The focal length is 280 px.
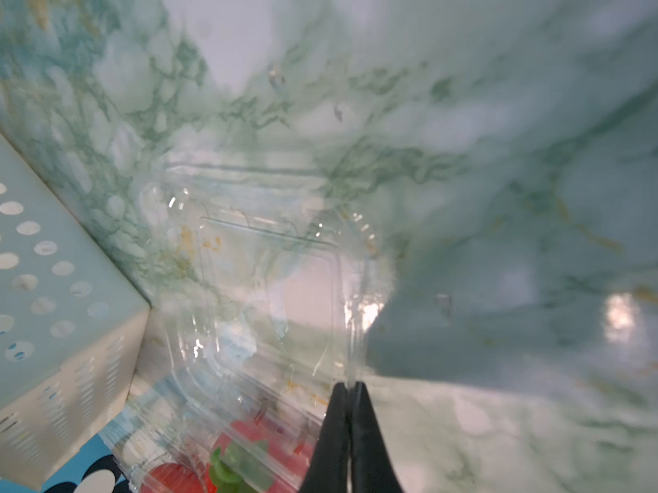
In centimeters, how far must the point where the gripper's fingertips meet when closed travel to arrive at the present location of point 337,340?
1.8

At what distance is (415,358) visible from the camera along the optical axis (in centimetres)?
8.7

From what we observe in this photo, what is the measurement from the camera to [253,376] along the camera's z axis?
141 mm

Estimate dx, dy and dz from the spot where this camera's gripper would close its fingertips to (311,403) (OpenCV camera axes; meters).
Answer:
(-0.011, 0.016, 0.029)

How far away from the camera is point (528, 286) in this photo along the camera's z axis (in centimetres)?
6.3

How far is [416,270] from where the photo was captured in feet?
0.25

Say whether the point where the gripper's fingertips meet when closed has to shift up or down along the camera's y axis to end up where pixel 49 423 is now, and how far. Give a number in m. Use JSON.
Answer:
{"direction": "down", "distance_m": 0.048}

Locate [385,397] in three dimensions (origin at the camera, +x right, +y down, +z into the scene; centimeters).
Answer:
(2.1, 5.1, 10.0)

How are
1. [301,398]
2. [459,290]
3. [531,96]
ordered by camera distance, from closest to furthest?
1. [531,96]
2. [459,290]
3. [301,398]

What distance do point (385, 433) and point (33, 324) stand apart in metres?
0.17

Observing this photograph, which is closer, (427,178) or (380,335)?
(427,178)

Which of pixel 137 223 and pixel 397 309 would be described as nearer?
pixel 397 309

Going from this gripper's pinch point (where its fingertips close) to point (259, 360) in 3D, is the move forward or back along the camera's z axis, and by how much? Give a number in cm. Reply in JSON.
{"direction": "forward", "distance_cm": 3.7}

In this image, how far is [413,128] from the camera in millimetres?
62

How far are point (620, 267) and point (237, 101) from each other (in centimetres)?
10.0

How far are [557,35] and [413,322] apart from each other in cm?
6.8

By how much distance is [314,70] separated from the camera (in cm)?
6.8

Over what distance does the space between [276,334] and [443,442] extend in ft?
0.23

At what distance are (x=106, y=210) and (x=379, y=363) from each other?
155 millimetres

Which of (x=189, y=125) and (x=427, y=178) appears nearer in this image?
(x=427, y=178)

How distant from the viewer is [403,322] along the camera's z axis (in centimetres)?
8.4

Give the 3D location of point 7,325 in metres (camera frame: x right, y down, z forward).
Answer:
(-0.147, 0.034, 0.130)

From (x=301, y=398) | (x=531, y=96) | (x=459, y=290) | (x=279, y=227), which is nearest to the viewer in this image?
(x=531, y=96)

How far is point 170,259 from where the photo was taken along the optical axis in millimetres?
136

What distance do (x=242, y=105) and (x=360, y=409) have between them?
89 mm

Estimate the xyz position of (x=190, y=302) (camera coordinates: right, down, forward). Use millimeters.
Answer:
(-71, 27, 144)

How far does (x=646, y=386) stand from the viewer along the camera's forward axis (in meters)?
0.06
